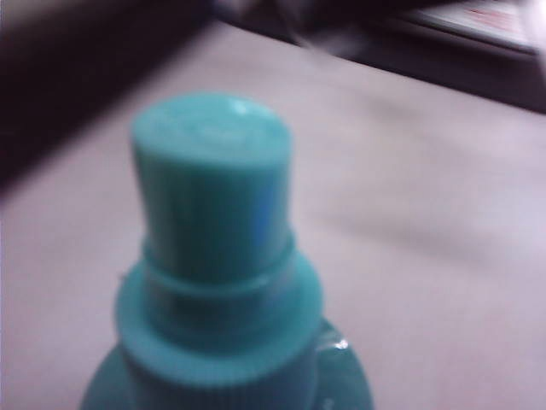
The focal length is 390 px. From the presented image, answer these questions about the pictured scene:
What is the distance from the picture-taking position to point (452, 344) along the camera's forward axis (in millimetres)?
151

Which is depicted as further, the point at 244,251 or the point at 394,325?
the point at 244,251

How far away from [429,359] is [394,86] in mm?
201

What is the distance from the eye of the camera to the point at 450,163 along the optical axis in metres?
0.229

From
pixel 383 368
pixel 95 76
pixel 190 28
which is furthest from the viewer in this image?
pixel 190 28

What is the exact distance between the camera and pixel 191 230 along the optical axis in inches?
7.42

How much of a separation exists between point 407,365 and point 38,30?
22.3 centimetres

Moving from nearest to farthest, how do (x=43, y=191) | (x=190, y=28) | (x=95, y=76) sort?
(x=43, y=191), (x=95, y=76), (x=190, y=28)

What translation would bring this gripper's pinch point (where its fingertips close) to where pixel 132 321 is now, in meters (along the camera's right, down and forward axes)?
(-0.047, 0.006, 0.052)

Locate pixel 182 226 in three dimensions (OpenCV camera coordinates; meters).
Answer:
(-0.048, 0.010, 0.188)

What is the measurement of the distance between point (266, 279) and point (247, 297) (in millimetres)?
12

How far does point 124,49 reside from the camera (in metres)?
0.233

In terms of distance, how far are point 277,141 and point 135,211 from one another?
0.304 feet

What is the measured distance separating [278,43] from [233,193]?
0.163 m

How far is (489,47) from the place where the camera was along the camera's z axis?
1.015 ft

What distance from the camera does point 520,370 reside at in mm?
147

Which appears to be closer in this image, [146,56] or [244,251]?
[244,251]

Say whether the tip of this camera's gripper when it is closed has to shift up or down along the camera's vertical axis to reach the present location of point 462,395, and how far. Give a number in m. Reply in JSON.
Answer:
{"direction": "down", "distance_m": 0.030}

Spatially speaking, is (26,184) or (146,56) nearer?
(26,184)

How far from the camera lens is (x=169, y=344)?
145mm

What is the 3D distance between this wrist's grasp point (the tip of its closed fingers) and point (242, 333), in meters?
0.063

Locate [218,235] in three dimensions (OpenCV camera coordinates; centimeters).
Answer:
(-3.0, 1.4, 19.0)

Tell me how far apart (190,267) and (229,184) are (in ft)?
0.168

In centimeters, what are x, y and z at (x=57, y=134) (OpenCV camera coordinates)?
(-11.4, -3.7, 20.0)

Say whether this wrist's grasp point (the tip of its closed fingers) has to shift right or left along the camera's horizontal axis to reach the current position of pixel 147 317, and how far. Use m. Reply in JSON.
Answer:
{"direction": "left", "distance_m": 0.043}

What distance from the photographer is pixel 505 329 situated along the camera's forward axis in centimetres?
15.8

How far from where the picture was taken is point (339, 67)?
29.3 centimetres
